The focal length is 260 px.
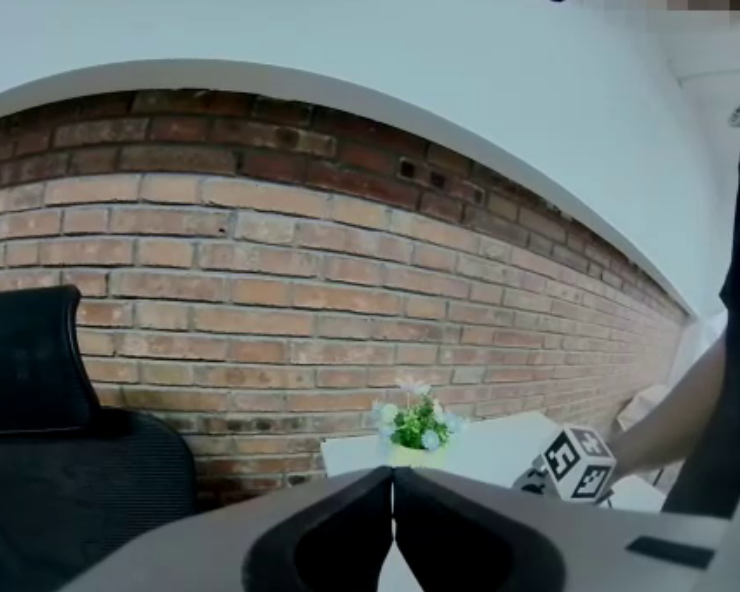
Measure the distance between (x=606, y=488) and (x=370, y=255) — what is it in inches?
22.64

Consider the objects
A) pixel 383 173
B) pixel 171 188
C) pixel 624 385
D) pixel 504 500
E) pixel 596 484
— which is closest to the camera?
pixel 504 500

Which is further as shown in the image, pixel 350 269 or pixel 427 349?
pixel 427 349

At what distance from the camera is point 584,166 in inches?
21.18

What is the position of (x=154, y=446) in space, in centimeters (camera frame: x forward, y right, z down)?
(22.3, -25.4, 16.2)

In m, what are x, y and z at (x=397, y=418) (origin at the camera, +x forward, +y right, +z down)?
(0.444, 0.050, 0.225)

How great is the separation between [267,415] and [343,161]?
561 millimetres

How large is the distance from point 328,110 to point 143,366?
0.63 metres

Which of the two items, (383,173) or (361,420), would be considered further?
(361,420)

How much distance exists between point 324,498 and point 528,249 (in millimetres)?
813

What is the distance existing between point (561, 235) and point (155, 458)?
107.9 cm

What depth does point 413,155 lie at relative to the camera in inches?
21.77

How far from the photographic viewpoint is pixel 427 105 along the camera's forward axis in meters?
0.40

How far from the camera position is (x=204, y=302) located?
463 mm

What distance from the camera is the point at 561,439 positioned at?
0.26 meters

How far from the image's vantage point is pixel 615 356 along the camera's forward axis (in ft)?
3.35

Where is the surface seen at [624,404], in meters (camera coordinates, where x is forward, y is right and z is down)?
(1.227, 1.732, 0.670)

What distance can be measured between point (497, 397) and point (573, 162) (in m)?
0.71

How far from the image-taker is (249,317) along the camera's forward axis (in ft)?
1.62

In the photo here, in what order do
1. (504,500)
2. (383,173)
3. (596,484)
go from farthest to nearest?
(383,173) → (596,484) → (504,500)

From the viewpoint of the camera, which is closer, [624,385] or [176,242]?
[176,242]

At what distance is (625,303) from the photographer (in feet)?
3.19

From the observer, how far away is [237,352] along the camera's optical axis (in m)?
0.49
